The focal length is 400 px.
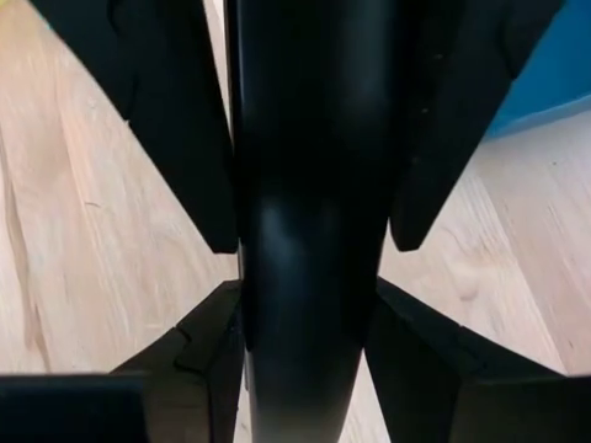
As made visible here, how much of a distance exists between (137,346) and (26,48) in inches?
10.01

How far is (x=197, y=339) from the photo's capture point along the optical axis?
0.223ft

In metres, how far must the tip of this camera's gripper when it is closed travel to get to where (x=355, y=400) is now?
0.186

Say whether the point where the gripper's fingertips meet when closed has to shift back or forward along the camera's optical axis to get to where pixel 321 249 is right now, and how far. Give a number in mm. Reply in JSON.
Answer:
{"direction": "back", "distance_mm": 29}

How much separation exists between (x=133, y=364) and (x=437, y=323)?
5.5 centimetres

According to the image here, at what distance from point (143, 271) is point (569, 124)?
32.6cm

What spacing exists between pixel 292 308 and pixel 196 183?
3.6 centimetres

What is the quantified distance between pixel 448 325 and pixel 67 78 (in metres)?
0.333

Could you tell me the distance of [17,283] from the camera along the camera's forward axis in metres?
0.268

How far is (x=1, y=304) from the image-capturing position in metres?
0.264

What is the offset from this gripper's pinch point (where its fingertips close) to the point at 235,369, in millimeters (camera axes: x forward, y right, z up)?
(-29, -13, -11)

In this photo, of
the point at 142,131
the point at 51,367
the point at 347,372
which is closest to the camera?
the point at 142,131

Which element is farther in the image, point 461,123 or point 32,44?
point 32,44

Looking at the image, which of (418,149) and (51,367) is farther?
(51,367)

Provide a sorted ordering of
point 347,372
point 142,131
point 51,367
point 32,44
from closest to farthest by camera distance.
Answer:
point 142,131 < point 347,372 < point 51,367 < point 32,44

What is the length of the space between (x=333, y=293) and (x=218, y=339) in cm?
2.9

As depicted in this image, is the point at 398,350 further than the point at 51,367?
No

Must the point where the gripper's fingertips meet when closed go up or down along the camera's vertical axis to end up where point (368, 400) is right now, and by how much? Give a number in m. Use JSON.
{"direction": "down", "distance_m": 0.098}

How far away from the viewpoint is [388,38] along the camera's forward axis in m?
0.064

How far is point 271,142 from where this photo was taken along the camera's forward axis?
0.230ft

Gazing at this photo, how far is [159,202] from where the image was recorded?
0.930 feet

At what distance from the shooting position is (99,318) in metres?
0.266

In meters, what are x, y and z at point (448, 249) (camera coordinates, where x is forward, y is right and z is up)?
(0.286, 0.105, -0.019)

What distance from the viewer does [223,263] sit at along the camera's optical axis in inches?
10.94

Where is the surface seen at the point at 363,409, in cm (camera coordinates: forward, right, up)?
(26.2, 4.4, -12.2)

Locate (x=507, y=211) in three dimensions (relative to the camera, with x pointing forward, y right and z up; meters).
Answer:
(0.293, 0.148, 0.007)

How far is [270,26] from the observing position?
0.200ft
